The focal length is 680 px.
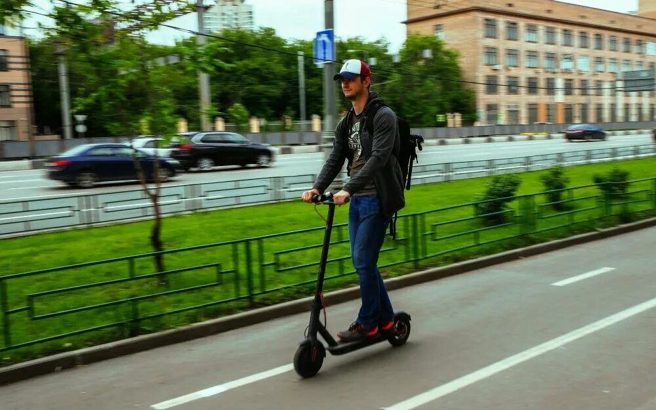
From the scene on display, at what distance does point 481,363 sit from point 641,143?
1641 inches

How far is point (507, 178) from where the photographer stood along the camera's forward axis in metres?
11.6

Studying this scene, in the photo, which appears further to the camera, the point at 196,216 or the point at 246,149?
the point at 246,149

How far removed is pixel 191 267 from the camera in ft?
20.9

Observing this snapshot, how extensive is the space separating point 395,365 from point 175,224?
8.26m

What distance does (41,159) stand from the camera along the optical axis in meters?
31.0

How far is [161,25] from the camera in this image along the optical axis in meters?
7.65

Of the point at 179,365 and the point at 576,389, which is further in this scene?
the point at 179,365

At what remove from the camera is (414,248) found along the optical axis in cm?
838

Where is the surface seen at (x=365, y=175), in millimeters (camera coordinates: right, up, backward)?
(248, 194, -4473)

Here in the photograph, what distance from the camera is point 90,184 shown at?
68.4 feet

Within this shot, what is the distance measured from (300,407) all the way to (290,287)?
9.65 ft

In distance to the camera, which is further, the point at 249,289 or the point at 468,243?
the point at 468,243

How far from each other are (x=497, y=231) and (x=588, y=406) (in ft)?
19.0

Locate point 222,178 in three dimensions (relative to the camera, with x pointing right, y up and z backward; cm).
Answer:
(-359, 92, -2320)

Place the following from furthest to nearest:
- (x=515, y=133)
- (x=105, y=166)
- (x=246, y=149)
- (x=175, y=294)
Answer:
(x=515, y=133), (x=246, y=149), (x=105, y=166), (x=175, y=294)

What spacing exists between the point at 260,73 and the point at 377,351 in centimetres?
5892

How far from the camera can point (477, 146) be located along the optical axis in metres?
41.2

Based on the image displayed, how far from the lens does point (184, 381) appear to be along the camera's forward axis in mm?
4668

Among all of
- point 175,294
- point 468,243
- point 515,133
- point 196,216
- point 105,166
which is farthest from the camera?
point 515,133

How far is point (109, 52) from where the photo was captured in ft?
23.4

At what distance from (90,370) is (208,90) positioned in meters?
26.0

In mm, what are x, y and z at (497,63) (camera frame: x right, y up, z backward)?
(19041, 15911, -76375)
